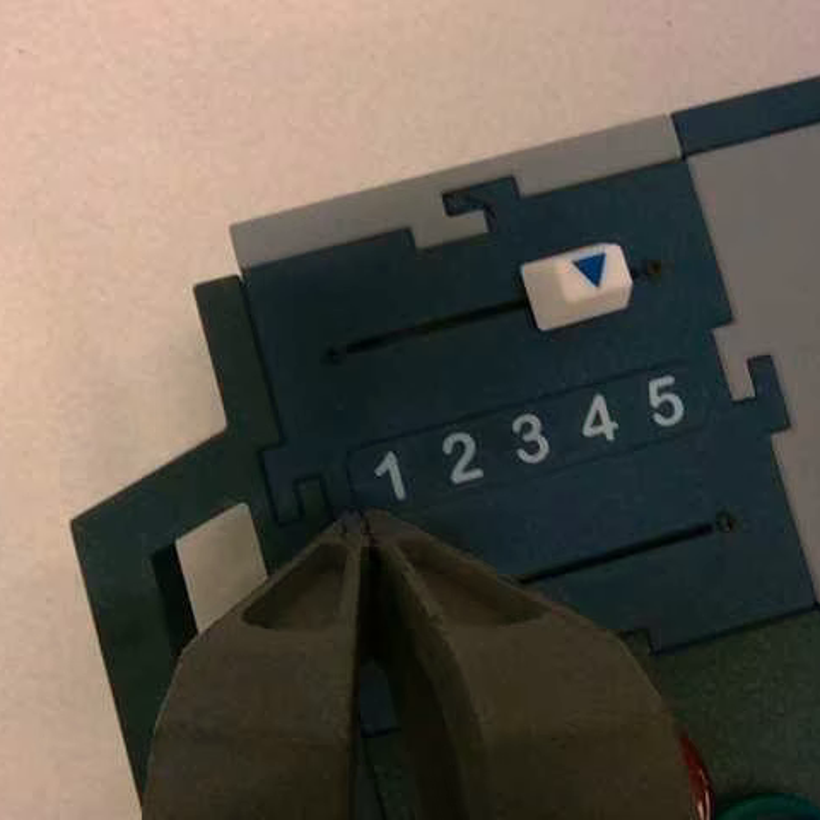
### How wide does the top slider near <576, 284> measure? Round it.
About 2 cm.

